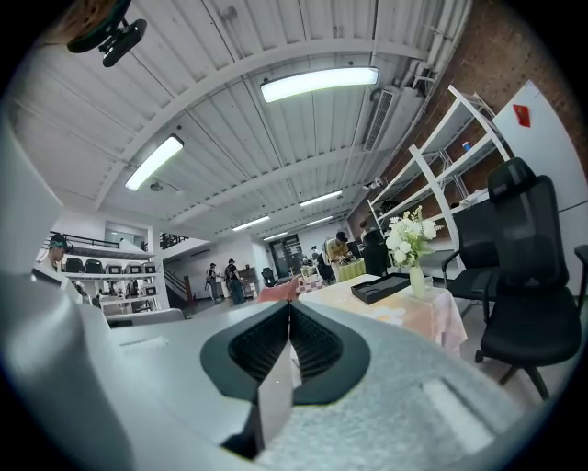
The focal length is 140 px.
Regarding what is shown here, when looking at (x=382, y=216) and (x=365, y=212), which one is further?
(x=365, y=212)

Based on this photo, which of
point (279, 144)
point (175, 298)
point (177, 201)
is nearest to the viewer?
point (279, 144)

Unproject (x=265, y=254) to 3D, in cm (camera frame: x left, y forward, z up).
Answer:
(94.8, 523.2, -86.5)

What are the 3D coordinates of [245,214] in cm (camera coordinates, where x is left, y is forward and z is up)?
(146.0, 436.6, 55.7)

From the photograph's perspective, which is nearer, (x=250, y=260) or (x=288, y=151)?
(x=288, y=151)

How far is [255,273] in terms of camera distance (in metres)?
4.82

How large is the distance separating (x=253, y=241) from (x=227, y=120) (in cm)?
410.1

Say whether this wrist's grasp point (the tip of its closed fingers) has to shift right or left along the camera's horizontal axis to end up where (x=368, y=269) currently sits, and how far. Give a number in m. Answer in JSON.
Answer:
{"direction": "right", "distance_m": 0.891}

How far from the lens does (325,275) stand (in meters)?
4.53

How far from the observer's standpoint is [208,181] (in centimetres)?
239.5

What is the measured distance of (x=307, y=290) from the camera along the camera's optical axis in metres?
2.06

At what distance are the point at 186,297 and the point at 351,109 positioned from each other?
23.796 ft

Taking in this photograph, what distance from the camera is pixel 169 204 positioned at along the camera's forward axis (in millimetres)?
2528

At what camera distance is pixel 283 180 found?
10.319 feet

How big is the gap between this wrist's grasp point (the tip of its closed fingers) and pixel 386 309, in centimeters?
55.8

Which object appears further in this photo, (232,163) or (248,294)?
(248,294)

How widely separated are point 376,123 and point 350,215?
431.4 cm

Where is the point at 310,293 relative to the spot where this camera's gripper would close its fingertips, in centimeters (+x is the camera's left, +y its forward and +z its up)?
(-17.0, 93.6, -44.2)

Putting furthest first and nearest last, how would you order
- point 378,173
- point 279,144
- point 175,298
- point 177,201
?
point 175,298 > point 378,173 > point 177,201 > point 279,144

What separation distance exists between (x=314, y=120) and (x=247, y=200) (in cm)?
247.0

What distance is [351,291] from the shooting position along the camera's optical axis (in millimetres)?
807

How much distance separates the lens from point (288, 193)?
150.95 inches

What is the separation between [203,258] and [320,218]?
4.79 meters

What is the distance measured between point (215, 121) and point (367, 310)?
234.0 cm

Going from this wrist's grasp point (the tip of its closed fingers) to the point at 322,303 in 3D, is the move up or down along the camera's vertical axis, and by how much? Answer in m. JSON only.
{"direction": "down", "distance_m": 0.374}

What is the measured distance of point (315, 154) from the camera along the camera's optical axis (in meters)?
2.53

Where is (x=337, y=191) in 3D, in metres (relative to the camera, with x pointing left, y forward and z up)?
(-1.297, 3.621, 1.106)
